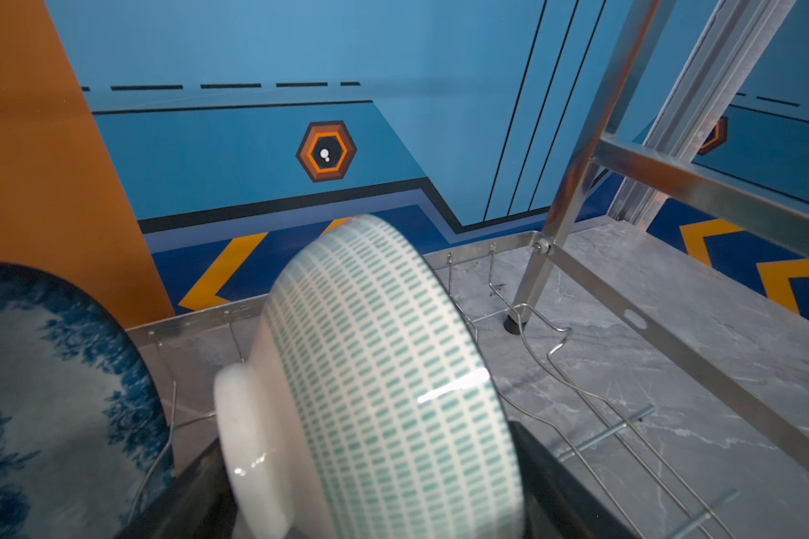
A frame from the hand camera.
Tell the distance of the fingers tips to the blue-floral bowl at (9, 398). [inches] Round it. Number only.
5
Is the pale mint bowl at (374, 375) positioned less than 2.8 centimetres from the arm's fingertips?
No
